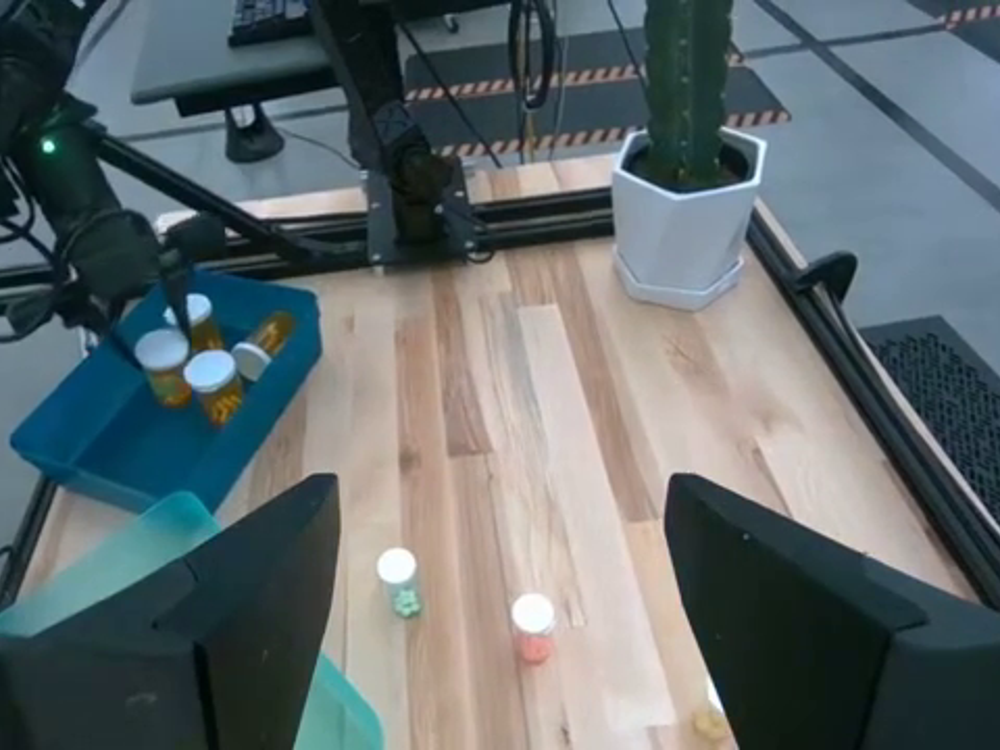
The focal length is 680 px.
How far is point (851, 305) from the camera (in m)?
1.956
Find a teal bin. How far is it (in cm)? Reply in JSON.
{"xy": [178, 523], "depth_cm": 53.5}
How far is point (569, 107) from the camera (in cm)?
288.2
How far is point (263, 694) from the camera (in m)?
0.077
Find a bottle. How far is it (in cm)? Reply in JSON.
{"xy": [163, 346], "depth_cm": 64.3}
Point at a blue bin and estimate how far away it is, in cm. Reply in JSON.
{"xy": [126, 448], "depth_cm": 65.6}
